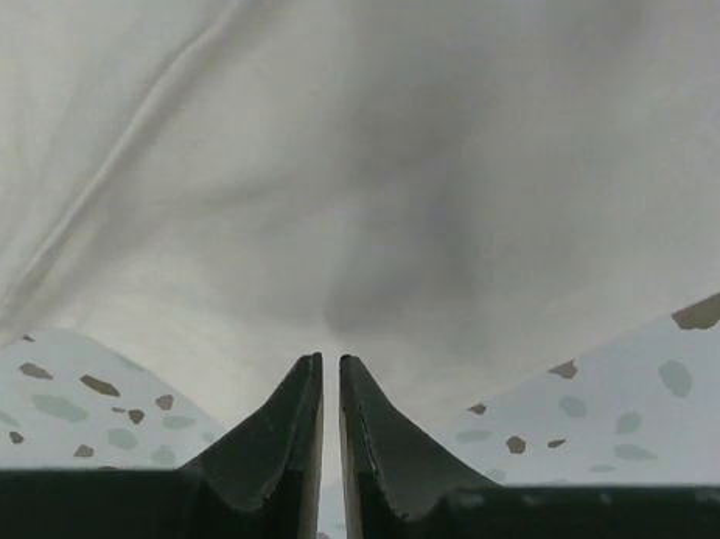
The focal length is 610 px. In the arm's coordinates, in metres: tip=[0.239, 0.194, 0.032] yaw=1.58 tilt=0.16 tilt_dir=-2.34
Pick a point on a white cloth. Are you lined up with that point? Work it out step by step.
White cloth: at (448, 146)
Spot straight below the gripper: (337, 312)
Gap right in the picture ~ 0.023 m
Gap up in the picture ~ 0.052 m
Picture right, in the arm's axes = (cos(yaw), sin(yaw)) = (cos(1.58), sin(1.58)) = (-0.009, 1.000)
Picture up, in the arm's axes = (-sin(yaw), cos(yaw)) = (-1.000, -0.009)
Move = gap right * picture right + gap up * picture up = 0.023 * (-0.009, 1.000) + 0.052 * (-1.000, -0.009) = (-0.052, 0.023) m
New position = tip + move = (0.239, 0.194) + (-0.052, 0.023) = (0.187, 0.217) m
Length of the move = sqrt((-0.052)**2 + 0.023**2) = 0.057 m
Lined up (within 0.02 m)? 0.057 >= 0.02, so no
